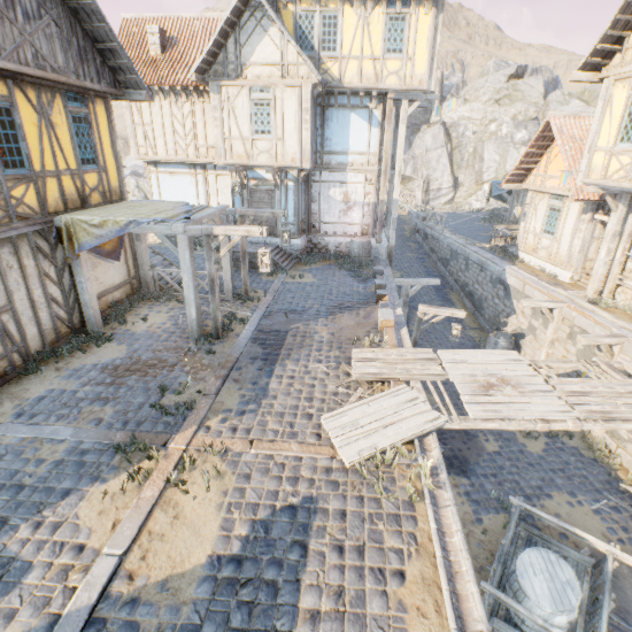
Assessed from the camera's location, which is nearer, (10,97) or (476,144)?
(10,97)

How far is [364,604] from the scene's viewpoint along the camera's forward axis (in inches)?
167

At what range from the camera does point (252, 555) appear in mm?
4770

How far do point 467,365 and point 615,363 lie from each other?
3.83 meters

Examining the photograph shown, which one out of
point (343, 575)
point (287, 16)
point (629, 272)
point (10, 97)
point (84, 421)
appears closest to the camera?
point (343, 575)

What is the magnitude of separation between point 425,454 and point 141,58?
19.1 metres

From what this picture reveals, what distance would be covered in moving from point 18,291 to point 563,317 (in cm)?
1558

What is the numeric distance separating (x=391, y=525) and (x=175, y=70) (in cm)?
1823

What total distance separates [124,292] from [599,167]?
15.2 m

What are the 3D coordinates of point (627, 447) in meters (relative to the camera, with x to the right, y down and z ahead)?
(8.90, 3.73, 10.13)

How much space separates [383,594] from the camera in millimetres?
4338

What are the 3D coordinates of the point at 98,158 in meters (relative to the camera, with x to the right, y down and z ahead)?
(-5.83, -4.28, 10.10)

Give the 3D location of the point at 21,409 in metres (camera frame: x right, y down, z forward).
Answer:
(-5.52, 1.74, 7.32)

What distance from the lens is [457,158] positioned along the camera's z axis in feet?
152

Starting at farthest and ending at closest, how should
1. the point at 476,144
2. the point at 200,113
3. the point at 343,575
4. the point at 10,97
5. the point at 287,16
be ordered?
1. the point at 476,144
2. the point at 200,113
3. the point at 287,16
4. the point at 10,97
5. the point at 343,575

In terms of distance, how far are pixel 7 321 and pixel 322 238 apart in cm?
1179

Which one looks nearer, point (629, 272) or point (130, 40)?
point (629, 272)

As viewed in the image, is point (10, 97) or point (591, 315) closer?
point (10, 97)

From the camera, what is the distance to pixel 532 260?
54.3 feet

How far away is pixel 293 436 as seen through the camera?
6656mm

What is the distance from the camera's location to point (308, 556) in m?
4.74

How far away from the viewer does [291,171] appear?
1522cm

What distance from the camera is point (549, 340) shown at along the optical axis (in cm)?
1280
